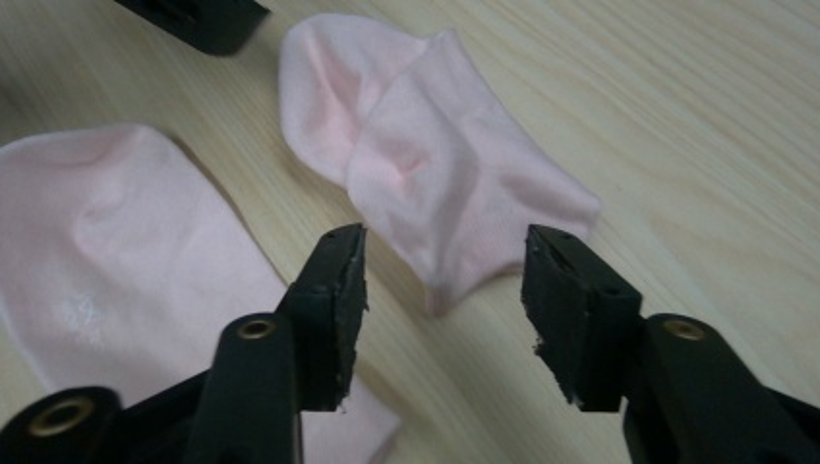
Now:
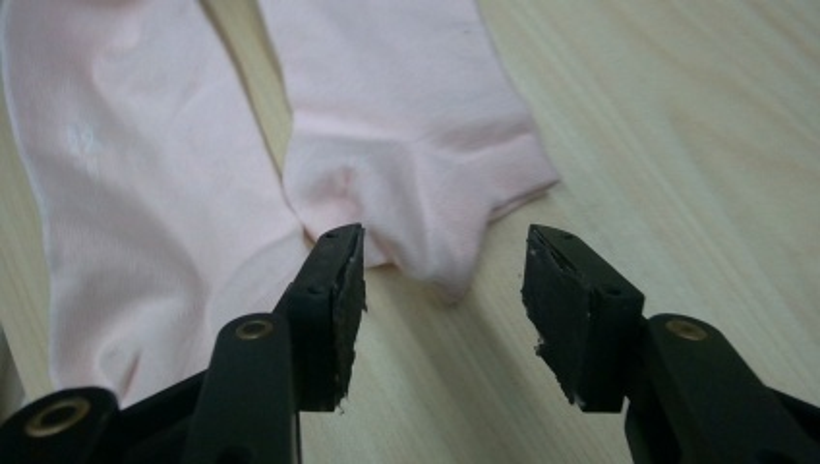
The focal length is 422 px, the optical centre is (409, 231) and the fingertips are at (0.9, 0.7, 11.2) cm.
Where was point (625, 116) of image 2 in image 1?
[610, 224]
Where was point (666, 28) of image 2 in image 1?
[628, 138]
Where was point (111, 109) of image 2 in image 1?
[103, 271]
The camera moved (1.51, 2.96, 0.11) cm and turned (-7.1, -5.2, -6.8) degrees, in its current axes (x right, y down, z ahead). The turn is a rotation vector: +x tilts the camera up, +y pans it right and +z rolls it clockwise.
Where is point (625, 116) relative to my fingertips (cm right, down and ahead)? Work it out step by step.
Same point in image 1: (610, 224)
Lens distortion: small
Without the rotation = (610, 224) rotated by (7.1, 5.2, 6.8) degrees = (663, 197)
Parallax in y = 197 − 116 = 81 px
Pixels from centre = 197 − 231 = -34 px
Depth = (focal length × move down − pixels from centre × move ahead) / parallax = (422 × 2.96 − (-34) × 0.11) / 81 = (1249.12 − (-3.74)) / 81 = 1252.86 / 81 = 15.5 cm
Right of the camera = (x − centre x) × depth / focal length = (625 − 409) × 15.5 / 422 = 7.9 cm
Down from the camera = (y − centre y) × depth / focal length = (116 − 231) × 15.5 / 422 = -4.2 cm
From the fingertips = (right, down, depth) − fingertips = (7.9, -4.2, 15.5) − (0.9, 0.7, 11.2) = (7.0, -4.9, 4.3) cm
If I closed now, would that point be between the fingertips? no
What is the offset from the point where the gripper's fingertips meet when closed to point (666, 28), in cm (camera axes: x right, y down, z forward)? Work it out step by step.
Same point in image 1: (628, 138)
Lens distortion: small
Without the rotation = (628, 138) rotated by (7.1, 5.2, 6.8) degrees = (701, 106)
Parallax in y = 106 − 28 = 78 px
Pixels from centre = 106 − 231 = -125 px
Depth = (focal length × move down − pixels from centre × move ahead) / parallax = (422 × 2.96 − (-125) × 0.11) / 78 = (1249.12 − (-13.75)) / 78 = 1262.87 / 78 = 16.2 cm
Right of the camera ≈ 10.0 cm
Down from the camera ≈ -7.9 cm
From the fingertips = (right, down, depth) − fingertips = (10.0, -7.9, 16.2) − (0.9, 0.7, 11.2) = (9.1, -8.6, 5.0) cm
If I closed now, would that point be between the fingertips? no
